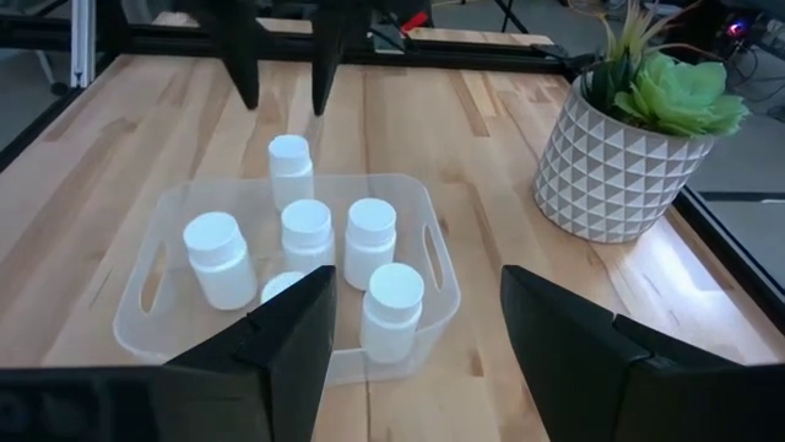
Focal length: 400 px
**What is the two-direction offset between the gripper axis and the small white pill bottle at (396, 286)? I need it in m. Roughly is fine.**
left by 0.01 m, then down by 0.07 m

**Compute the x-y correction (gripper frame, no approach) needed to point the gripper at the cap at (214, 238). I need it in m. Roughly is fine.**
left by 0.13 m, then down by 0.05 m

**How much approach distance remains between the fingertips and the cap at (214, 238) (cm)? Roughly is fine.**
about 15 cm

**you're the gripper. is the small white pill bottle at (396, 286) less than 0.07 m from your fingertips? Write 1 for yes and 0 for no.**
0

